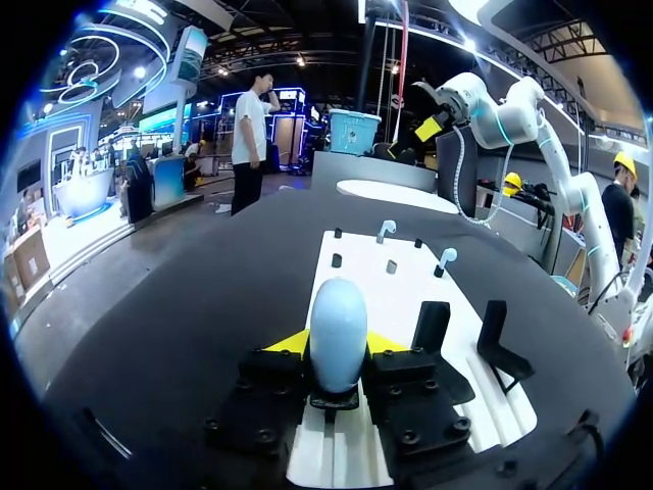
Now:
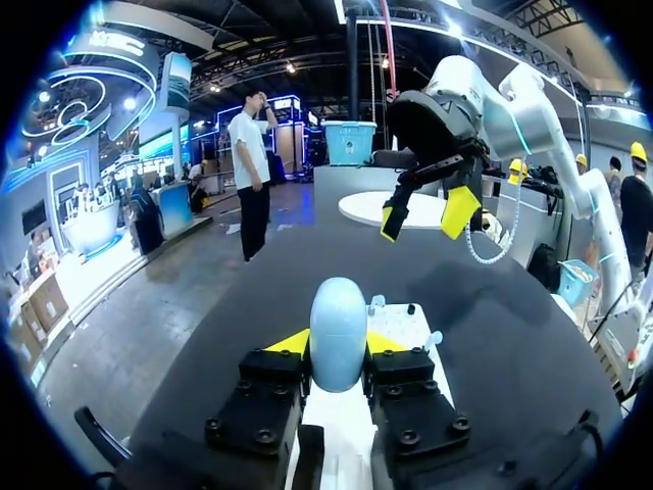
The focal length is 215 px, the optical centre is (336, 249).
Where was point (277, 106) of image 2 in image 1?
[281, 96]
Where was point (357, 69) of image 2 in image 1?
[368, 71]
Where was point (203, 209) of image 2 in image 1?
[195, 188]
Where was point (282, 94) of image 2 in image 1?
[288, 85]
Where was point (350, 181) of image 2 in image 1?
[349, 167]
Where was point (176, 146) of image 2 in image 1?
[178, 120]
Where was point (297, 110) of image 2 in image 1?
[301, 103]
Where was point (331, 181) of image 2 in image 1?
[330, 165]
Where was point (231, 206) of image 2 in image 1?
[223, 188]
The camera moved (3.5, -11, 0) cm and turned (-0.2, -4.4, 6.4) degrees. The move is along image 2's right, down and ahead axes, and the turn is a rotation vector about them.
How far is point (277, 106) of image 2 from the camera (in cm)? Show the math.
In image 1: (281, 96)
Lens distortion: too large to triangulate
Depth by eye ≈ 472.9 cm
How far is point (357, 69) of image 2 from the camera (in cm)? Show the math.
In image 1: (368, 71)
Lens distortion: too large to triangulate
Depth by eye ≈ 217.3 cm
